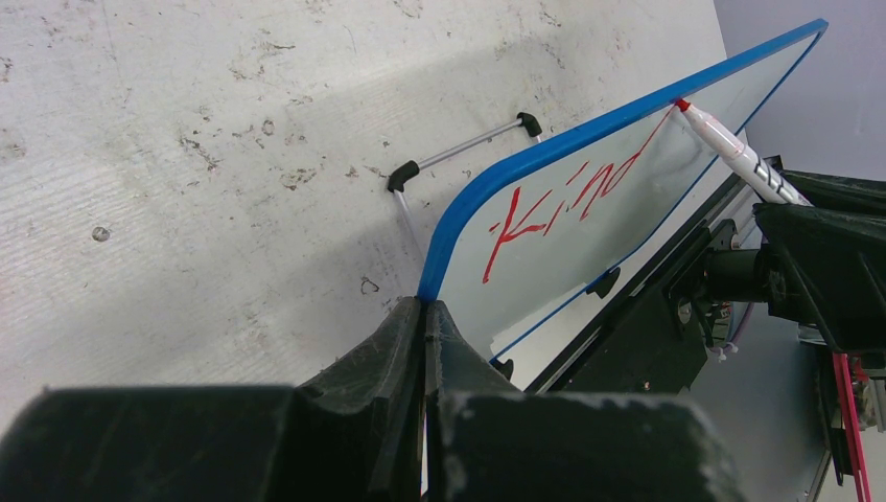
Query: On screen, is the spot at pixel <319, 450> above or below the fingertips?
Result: below
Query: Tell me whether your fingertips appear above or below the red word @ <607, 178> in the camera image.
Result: below
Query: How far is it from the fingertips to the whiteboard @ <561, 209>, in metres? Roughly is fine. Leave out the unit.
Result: 0.06
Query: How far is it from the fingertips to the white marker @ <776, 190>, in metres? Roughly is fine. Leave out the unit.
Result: 0.15
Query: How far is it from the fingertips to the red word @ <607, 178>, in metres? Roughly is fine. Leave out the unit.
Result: 0.09
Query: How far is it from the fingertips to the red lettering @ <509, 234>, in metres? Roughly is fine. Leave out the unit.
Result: 0.04
